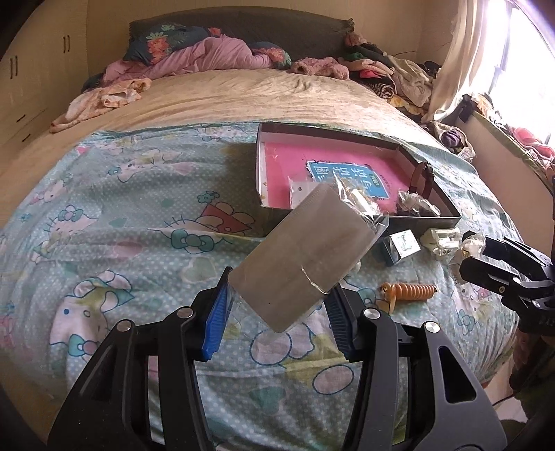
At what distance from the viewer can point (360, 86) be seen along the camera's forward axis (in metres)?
1.084

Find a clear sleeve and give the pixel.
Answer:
(304, 256)

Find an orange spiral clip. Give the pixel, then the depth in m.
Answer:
[408,291], 0.181 m

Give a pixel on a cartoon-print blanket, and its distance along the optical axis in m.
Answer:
(121, 208), 0.230 m

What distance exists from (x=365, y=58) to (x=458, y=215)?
171.4cm

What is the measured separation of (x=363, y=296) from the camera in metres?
0.188

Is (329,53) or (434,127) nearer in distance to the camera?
(434,127)

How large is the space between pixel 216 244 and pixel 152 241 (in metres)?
0.066

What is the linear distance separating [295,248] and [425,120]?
193.0 centimetres

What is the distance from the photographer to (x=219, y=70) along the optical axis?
1.081m

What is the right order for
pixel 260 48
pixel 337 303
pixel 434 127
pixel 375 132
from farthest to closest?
1. pixel 434 127
2. pixel 260 48
3. pixel 375 132
4. pixel 337 303

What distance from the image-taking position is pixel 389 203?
0.934 ft

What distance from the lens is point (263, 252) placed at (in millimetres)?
99

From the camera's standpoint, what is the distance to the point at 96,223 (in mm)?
206

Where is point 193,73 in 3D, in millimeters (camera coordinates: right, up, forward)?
(-521, 916, 1019)

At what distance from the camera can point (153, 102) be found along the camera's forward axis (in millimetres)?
563

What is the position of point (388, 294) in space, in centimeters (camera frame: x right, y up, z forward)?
(10.9, -7.1, 18.1)

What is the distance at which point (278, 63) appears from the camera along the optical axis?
3.907ft

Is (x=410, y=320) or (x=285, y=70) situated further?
(x=285, y=70)

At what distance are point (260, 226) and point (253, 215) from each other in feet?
0.099
